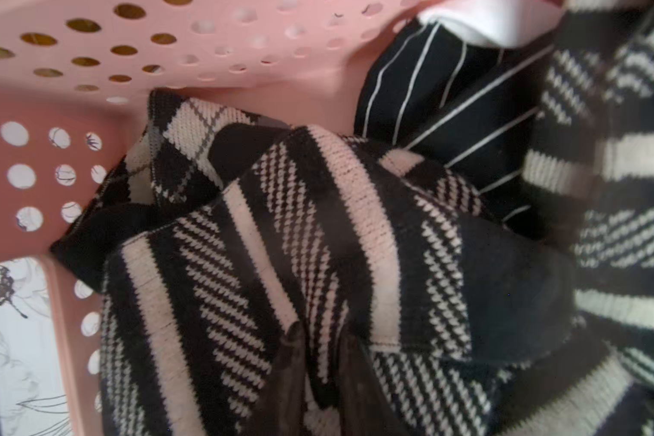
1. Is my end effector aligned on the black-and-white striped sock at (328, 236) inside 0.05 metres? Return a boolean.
True
